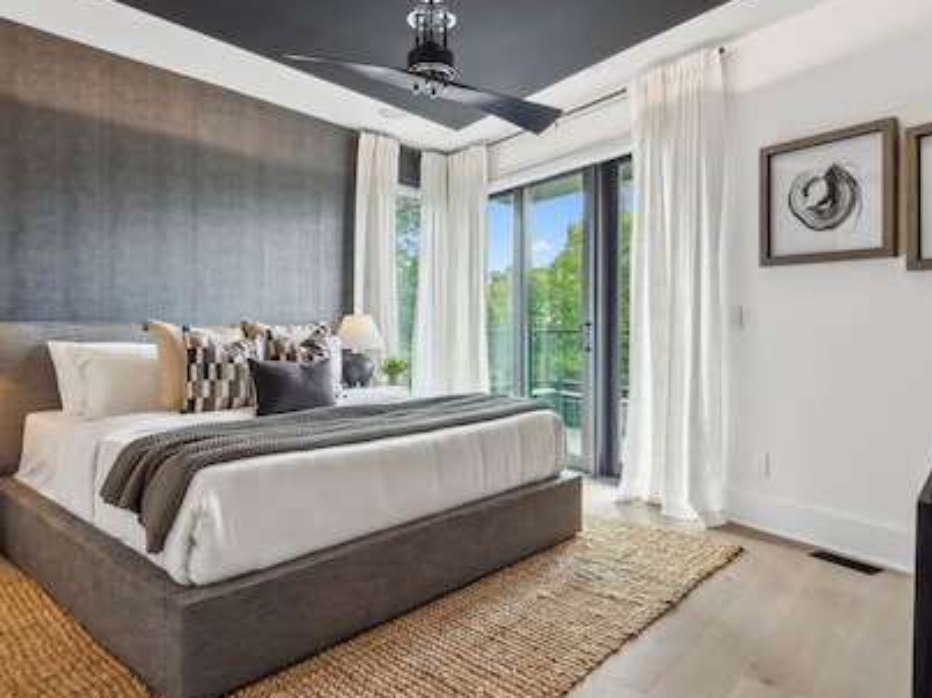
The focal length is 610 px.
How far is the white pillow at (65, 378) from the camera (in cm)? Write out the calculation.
Edge pixels: (62, 340), (80, 414)
Real size ≈ 37.8 cm
Size in the image = √((80 − 62)² + (414 − 340)²) = 76 px
Depth = focal length × real size ÷ size in the image = 610 × 37.8 ÷ 76 = 303.4 cm
